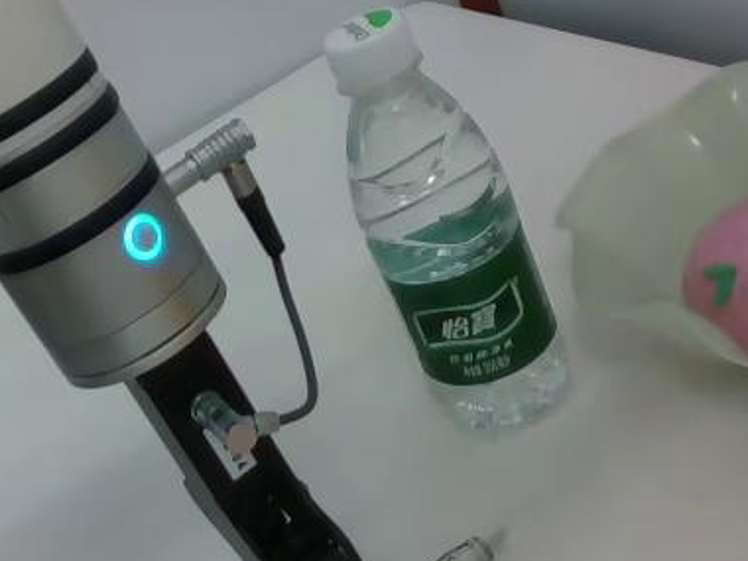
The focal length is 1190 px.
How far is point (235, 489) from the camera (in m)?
0.36
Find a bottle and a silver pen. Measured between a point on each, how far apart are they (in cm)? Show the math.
Bottle: at (436, 209), depth: about 45.1 cm
Silver pen: at (465, 560), depth: about 44.2 cm
Difference across the image: about 13.1 cm
Depth difference = 45.1 - 44.2 = 0.9 cm
Straight-line distance = sqrt(difference across the image^2 + depth difference^2) = sqrt(13.1^2 + 0.9^2) = 13.1 cm
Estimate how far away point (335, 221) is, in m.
0.72
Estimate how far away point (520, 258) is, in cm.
46.8
